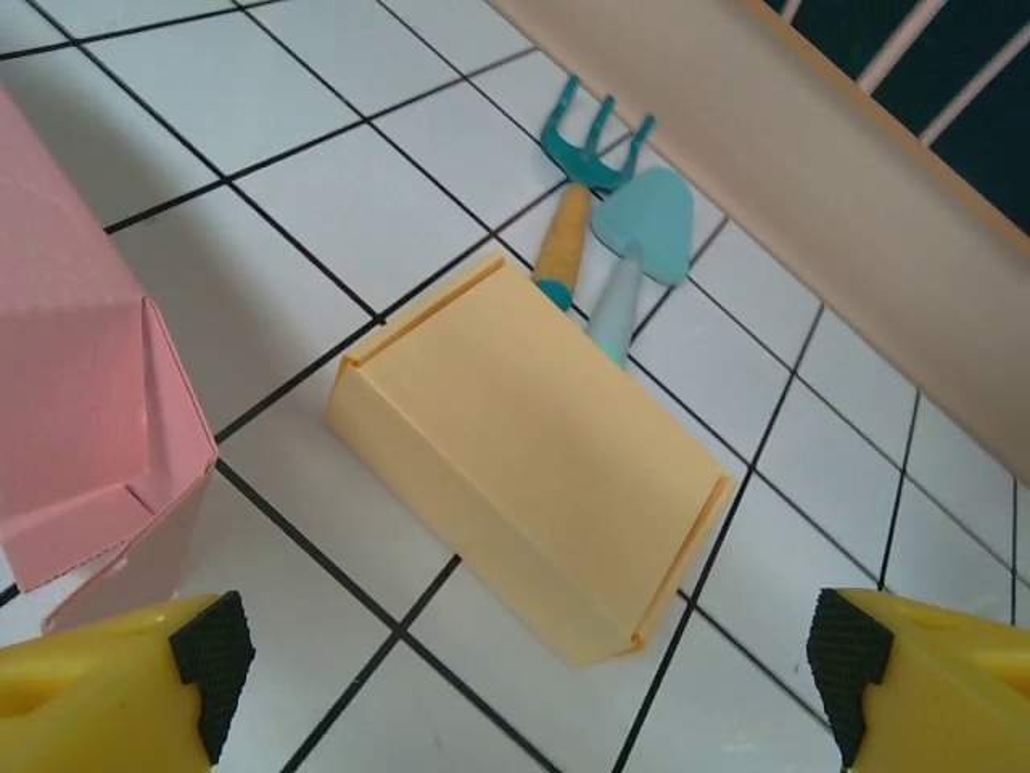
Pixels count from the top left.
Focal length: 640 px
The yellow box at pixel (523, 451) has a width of 15.1 cm.
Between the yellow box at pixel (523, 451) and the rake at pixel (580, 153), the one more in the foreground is the yellow box.
